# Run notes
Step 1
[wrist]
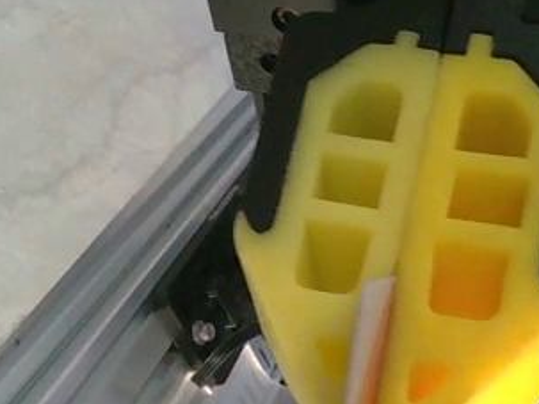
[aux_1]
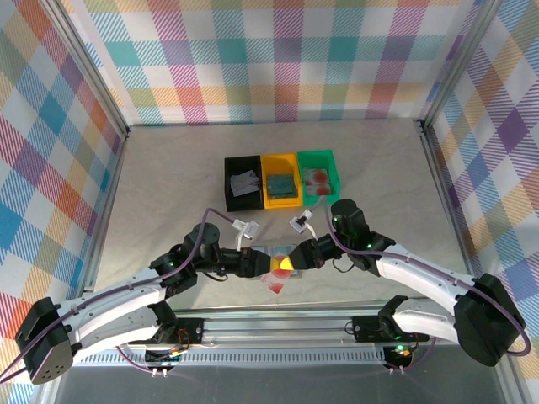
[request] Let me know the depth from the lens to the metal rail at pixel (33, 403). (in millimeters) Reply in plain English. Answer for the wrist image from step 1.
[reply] The scene depth at the metal rail at pixel (33, 403) is 298 mm.
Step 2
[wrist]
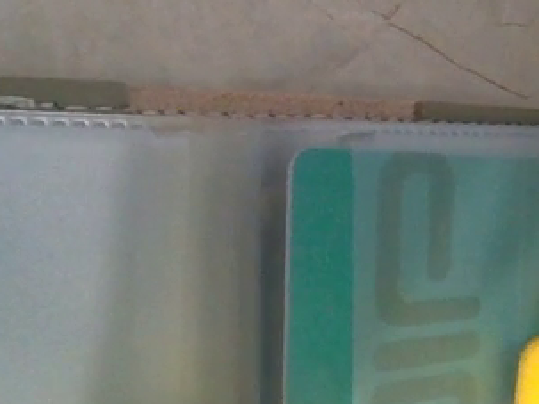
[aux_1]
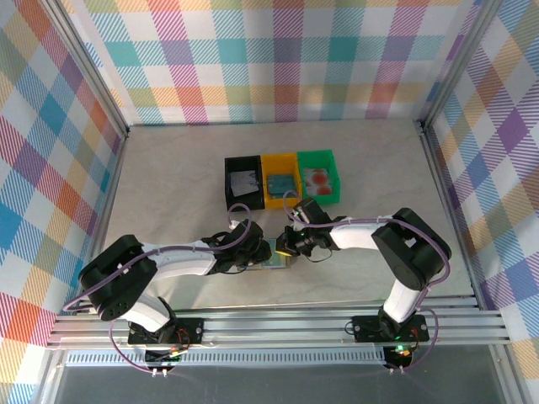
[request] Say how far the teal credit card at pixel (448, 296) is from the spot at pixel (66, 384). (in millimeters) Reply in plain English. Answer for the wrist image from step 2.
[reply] The straight-line distance between the teal credit card at pixel (448, 296) and the spot at pixel (66, 384) is 53 mm.
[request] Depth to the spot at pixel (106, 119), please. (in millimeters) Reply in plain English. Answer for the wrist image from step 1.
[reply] The spot at pixel (106, 119) appears at a camera distance of 381 mm.
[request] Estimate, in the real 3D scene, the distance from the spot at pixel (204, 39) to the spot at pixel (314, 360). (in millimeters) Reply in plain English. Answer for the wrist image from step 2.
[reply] The spot at pixel (204, 39) and the spot at pixel (314, 360) sit about 44 mm from each other.
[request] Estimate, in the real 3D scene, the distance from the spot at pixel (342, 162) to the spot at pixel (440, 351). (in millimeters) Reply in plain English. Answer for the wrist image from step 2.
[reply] A straight line from the spot at pixel (342, 162) to the spot at pixel (440, 351) would be 33 mm long.
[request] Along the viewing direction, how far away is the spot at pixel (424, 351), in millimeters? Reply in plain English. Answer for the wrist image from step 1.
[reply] From the lens, the spot at pixel (424, 351) is about 92 mm away.
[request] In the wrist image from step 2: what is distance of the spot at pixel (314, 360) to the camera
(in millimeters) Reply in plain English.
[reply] The distance between the lens and the spot at pixel (314, 360) is 89 mm.
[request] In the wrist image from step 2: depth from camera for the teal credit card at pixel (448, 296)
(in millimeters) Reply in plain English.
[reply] The estimated depth of the teal credit card at pixel (448, 296) from the camera is 100 mm.
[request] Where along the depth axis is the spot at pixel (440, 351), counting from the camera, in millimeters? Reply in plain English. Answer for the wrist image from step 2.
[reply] The distance from the camera to the spot at pixel (440, 351) is 100 mm.
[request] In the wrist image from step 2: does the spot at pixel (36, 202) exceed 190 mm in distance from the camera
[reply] no
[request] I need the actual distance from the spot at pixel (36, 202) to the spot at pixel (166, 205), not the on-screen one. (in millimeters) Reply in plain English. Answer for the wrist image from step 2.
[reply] The Euclidean distance from the spot at pixel (36, 202) to the spot at pixel (166, 205) measures 15 mm.
